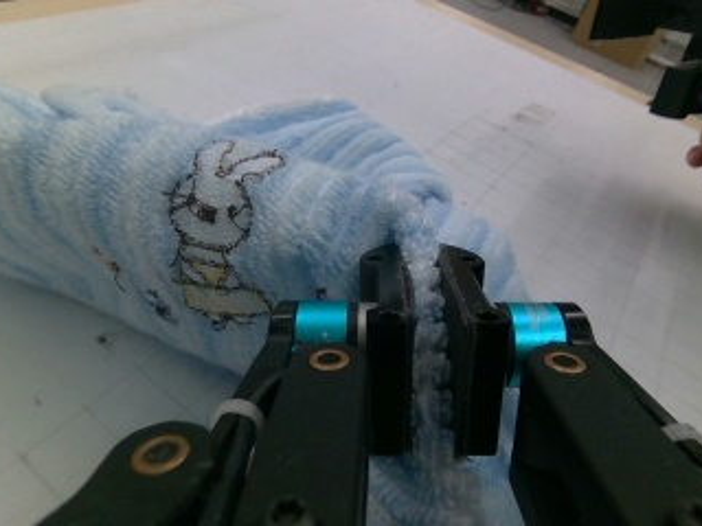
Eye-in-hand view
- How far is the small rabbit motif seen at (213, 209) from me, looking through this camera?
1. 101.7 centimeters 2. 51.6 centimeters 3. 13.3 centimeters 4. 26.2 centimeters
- 3
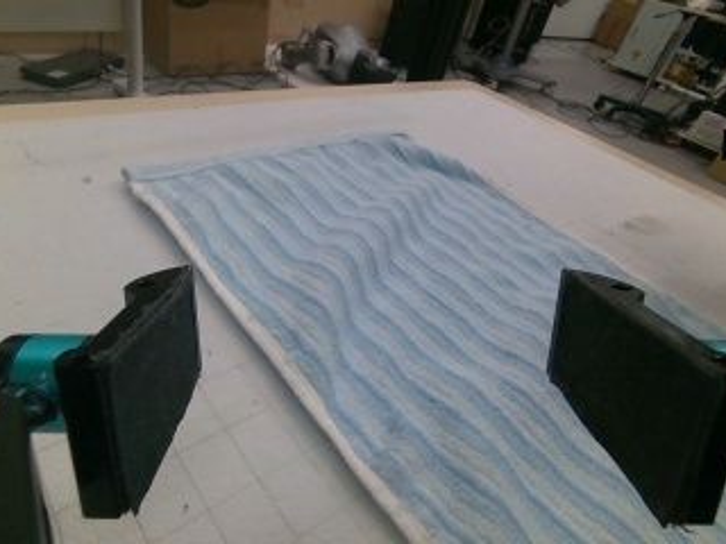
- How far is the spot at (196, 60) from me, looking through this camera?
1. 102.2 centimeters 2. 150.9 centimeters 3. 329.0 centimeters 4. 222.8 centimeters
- 4
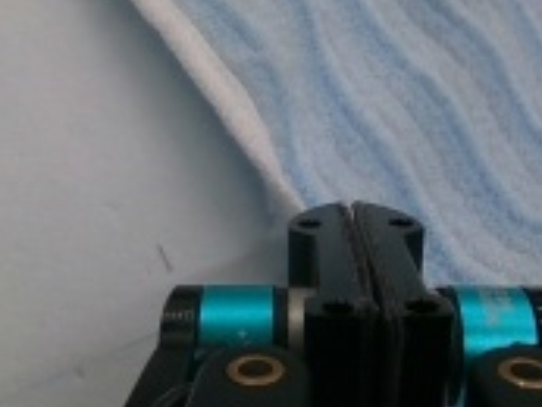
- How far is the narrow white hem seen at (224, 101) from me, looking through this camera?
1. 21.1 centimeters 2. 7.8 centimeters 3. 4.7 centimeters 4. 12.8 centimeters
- 4
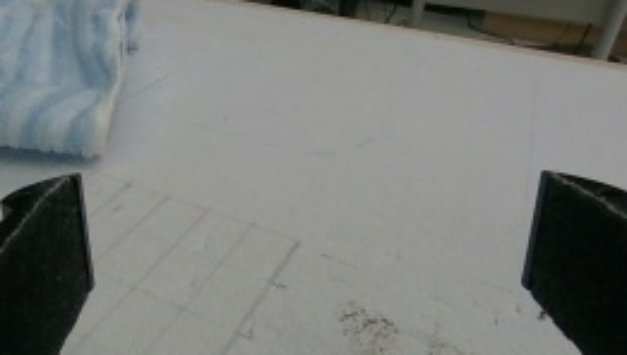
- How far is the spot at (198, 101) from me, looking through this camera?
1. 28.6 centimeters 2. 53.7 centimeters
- 1
